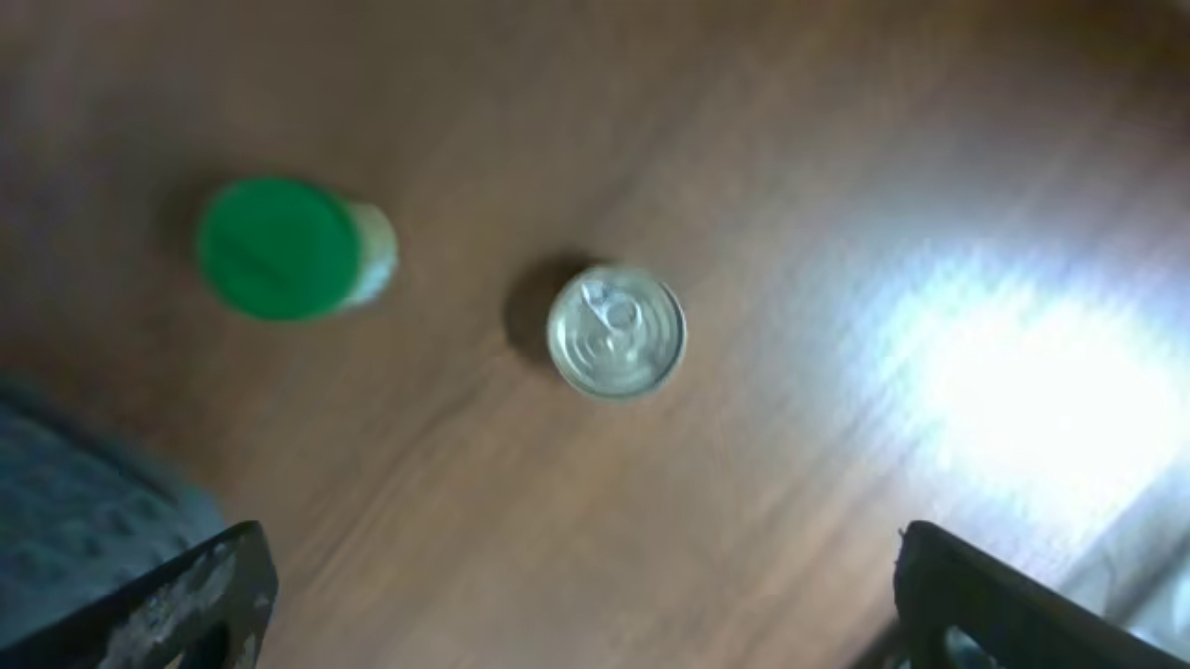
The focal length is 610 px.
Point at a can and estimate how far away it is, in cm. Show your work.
Pixel: (618, 318)
Opposite edges: (547, 333), (685, 333)
Apparent span = 685 - 547 = 138 px
Physical span: about 7.6 cm
Distance from the camera = focal length * physical span / apparent span = 610 * 7.6 / 138 = 33.6 cm
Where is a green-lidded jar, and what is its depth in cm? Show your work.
Pixel: (294, 244)
Opposite edges: (297, 181), (297, 320)
Apparent span = 320 - 181 = 139 px
Physical span: about 6.3 cm
Distance from the camera = focal length * physical span / apparent span = 610 * 6.3 / 139 = 27.6 cm
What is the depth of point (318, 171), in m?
0.349
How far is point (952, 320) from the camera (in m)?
0.367
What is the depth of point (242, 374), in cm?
36.5
